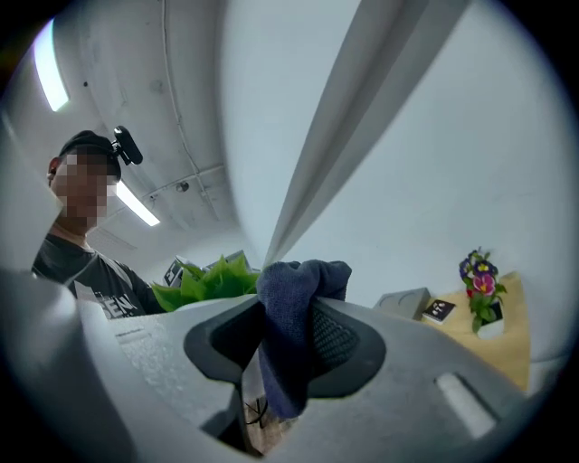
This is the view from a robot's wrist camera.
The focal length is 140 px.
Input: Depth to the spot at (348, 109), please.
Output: around 367 millimeters
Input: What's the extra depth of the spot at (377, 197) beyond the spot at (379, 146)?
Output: around 89 millimeters
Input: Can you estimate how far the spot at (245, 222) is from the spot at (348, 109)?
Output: around 1997 millimeters
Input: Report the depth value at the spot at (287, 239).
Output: around 1369 millimeters
